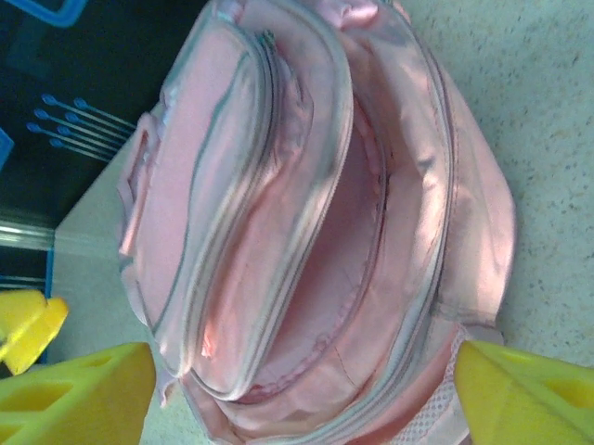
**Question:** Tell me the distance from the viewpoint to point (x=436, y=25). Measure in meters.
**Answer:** About 0.278 m.

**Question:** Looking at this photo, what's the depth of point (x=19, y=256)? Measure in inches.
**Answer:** About 32.1 in.

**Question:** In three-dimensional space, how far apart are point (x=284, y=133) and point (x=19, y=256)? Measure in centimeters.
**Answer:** About 90.6 cm.

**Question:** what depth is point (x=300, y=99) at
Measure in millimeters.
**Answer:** About 172 mm.

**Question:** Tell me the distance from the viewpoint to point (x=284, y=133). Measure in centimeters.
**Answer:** About 17.0 cm.

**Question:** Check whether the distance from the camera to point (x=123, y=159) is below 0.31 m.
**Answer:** Nope.

